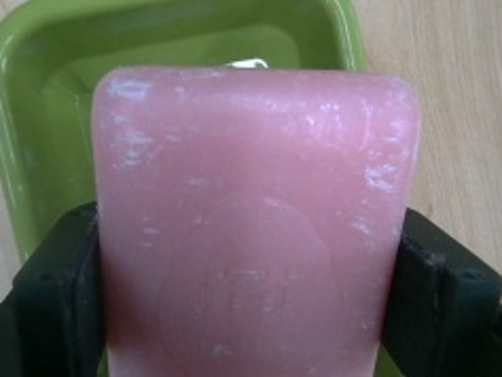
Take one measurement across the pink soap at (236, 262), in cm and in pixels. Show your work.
Physical size: about 4.6 cm
Opposite edges: (102, 262), (392, 262)
Apparent size = 392 - 102 = 290 px
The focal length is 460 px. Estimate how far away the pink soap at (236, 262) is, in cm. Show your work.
Depth = focal length * physical size / apparent size = 460 * 4.6 / 290 = 7.3 cm
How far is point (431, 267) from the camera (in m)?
0.07
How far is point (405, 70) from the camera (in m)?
0.15
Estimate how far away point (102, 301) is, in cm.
7.7
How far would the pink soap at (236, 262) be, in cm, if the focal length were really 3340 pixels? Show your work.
Depth = focal length * physical size / apparent size = 3340 * 4.6 / 290 = 53.0 cm
